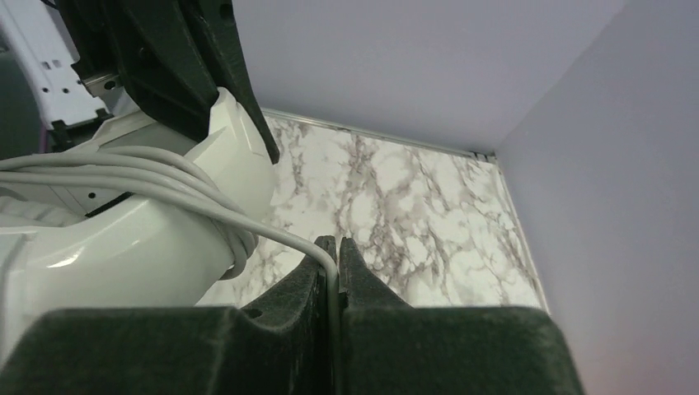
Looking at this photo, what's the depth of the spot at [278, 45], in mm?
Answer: 671
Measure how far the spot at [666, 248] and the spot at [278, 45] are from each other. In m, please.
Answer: 0.712
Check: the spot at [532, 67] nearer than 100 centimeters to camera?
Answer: yep
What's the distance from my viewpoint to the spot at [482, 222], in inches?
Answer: 29.6
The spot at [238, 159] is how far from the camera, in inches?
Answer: 5.9
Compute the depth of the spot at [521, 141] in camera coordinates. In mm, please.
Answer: 834
